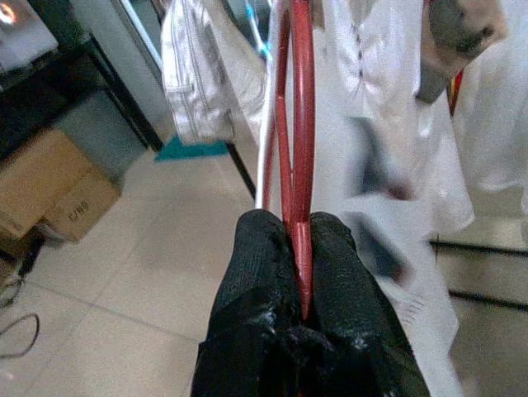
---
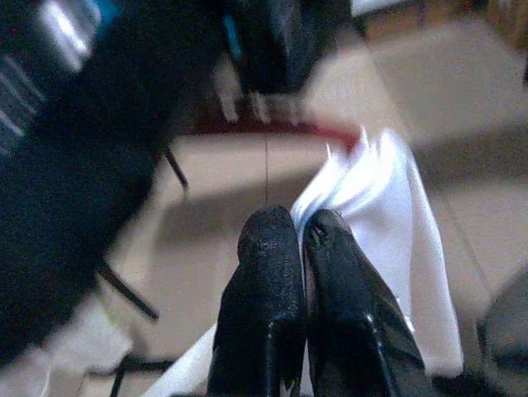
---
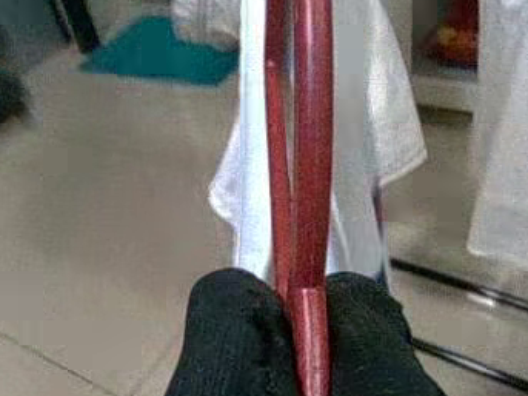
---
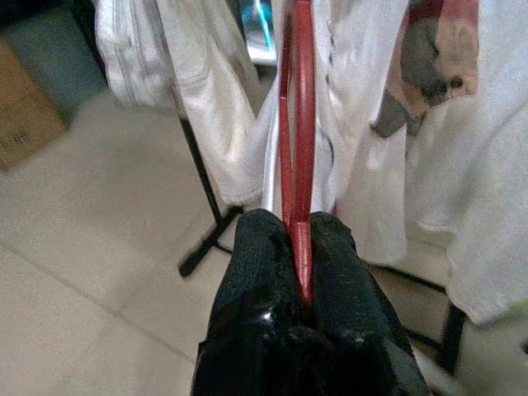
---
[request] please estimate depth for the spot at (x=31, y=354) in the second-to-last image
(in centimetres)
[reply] 101.9
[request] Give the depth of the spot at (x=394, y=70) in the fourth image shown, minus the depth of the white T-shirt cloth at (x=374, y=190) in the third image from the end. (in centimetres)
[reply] 21.3
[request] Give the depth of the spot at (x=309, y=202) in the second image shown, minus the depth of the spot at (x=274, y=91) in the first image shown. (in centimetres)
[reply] -5.5
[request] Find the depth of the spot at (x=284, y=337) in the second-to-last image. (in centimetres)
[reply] 7.7
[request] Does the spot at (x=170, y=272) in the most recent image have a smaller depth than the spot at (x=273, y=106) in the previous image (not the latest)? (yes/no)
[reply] No
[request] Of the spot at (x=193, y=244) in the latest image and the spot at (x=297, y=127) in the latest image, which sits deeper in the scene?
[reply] spot at (x=193, y=244) in the latest image
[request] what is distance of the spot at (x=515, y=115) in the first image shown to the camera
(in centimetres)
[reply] 45.4
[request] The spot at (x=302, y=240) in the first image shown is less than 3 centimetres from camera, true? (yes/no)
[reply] No
